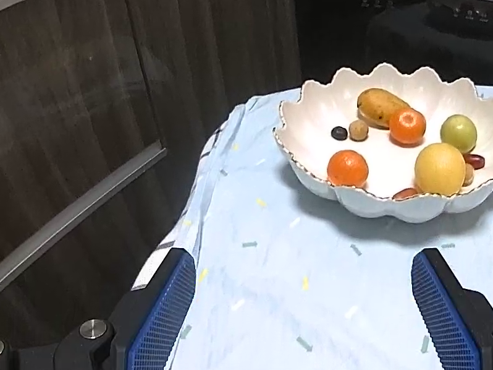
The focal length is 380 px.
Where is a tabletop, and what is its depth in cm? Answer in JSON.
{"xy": [307, 353], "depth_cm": 26.0}
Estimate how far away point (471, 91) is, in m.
0.46
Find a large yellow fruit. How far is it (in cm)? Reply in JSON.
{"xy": [440, 169], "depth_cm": 35.8}
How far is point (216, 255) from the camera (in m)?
0.35
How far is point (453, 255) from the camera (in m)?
0.33
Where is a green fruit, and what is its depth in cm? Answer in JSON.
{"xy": [458, 133], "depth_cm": 42.4}
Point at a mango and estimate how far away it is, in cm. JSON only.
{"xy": [381, 106], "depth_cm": 48.6}
